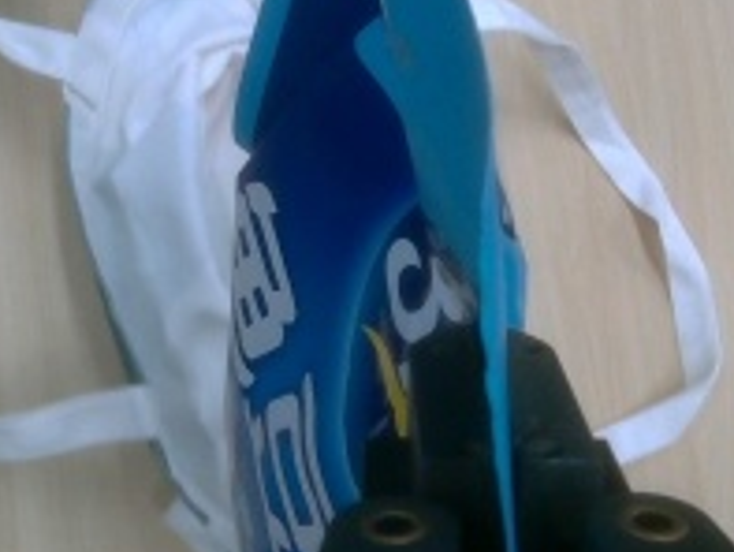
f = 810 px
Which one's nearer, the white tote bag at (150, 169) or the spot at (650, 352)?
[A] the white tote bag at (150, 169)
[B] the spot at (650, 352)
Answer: [A]
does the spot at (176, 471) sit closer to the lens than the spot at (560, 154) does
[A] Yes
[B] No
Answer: [A]
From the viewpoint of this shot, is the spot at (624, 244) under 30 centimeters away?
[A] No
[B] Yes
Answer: [A]
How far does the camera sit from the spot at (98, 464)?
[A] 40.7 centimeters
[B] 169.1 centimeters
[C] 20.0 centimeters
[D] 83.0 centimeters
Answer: [A]
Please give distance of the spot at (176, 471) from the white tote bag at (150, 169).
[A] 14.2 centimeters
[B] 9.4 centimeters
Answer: [A]
